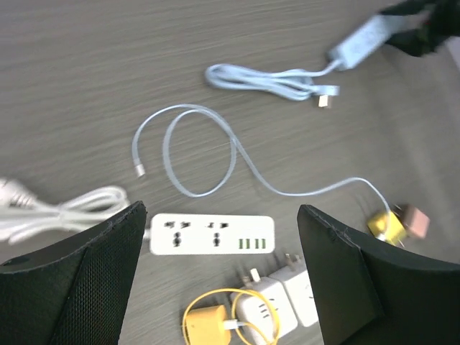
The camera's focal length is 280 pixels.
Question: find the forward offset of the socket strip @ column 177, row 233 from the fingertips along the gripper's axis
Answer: Around 0.083 metres forward.

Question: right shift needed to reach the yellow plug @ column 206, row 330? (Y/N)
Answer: N

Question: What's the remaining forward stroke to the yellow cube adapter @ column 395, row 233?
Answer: Still 0.123 metres.

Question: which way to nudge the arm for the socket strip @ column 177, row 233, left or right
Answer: Left, as far as I can tell.

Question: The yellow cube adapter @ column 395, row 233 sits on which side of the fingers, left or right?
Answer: Hmm, right.

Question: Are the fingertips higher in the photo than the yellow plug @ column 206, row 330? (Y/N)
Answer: Y.

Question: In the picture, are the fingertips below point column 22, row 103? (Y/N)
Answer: Y.

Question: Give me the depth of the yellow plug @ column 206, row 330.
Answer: 0.325 metres, roughly.

